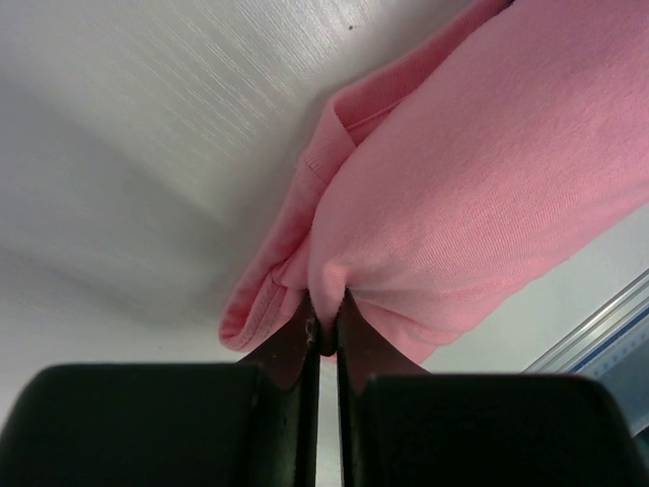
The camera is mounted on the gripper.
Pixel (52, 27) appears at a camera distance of 8.5cm.
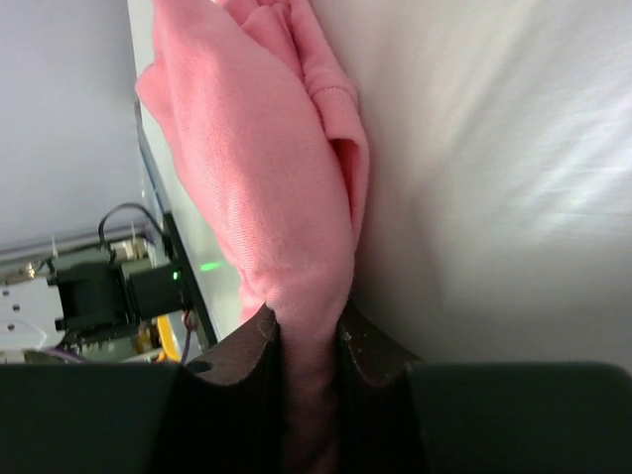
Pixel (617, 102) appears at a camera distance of 6.0cm.
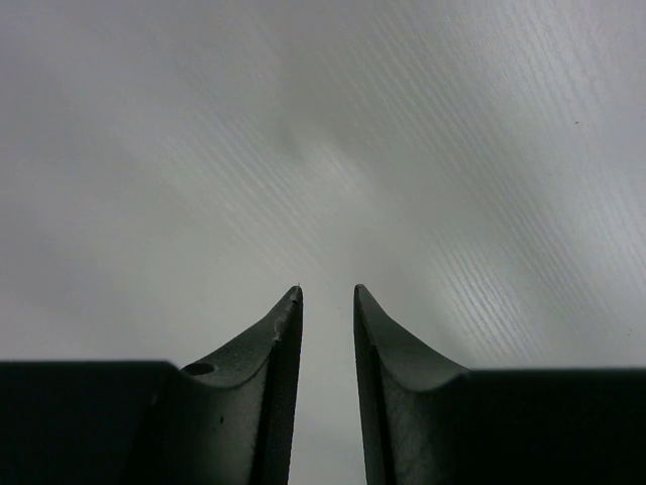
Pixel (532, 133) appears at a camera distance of 18.6cm.
